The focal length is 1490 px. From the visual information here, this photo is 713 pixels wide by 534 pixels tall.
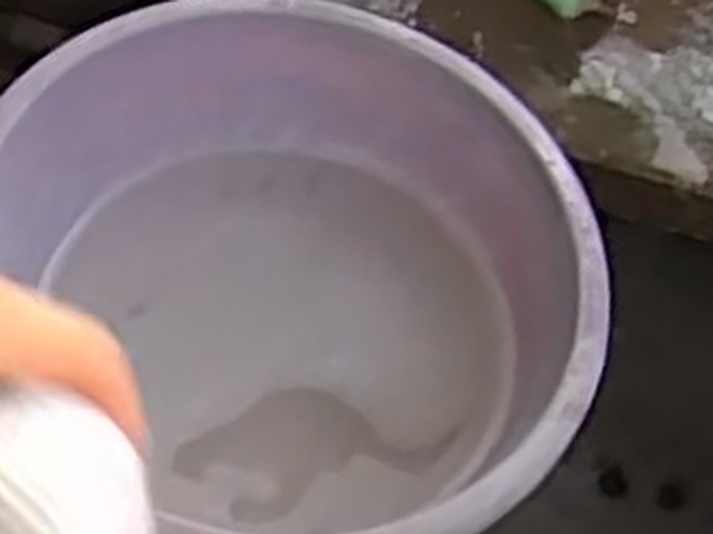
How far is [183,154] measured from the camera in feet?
2.327

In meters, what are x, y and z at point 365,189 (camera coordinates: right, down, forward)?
(0.004, -0.037, 0.710)

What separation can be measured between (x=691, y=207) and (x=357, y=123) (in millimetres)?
160

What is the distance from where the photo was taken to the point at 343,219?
0.718m

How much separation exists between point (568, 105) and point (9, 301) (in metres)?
0.420

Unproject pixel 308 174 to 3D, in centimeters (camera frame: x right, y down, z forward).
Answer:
(-2.3, -4.4, 71.4)

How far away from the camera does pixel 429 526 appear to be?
0.541 metres

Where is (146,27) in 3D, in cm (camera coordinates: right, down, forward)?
(-9.2, -10.5, 64.6)

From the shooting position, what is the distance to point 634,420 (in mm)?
990

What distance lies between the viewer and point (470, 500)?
1.783 ft

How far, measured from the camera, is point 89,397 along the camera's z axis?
0.379 metres

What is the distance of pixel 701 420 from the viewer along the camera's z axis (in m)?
0.985

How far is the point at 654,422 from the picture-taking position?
98.9 centimetres

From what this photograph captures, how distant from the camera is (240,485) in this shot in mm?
625

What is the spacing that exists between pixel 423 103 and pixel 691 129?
0.433ft

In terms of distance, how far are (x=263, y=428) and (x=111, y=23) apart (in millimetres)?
186

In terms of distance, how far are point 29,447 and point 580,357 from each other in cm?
28.5

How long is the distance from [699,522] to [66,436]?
681 millimetres
